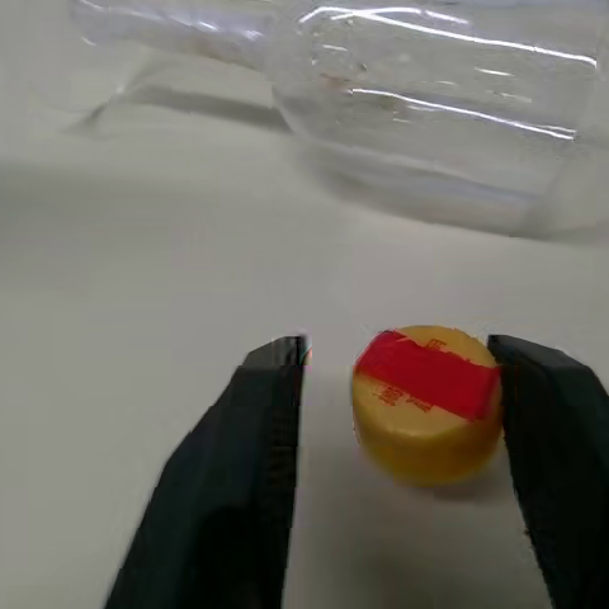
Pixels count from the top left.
Query: Tell me the actual length of the red label strip at x=458, y=386. Roughly is fine.
Result: Somewhere around 1 inch.
Query: Camera distance of the red label strip at x=458, y=386? Roughly is fine.
Result: Approximately 4 inches.
Query: How far into the scene is the yellow cap at x=426, y=444, counting from the camera? Roughly is fine.
Result: The yellow cap at x=426, y=444 sits about 3 inches away.
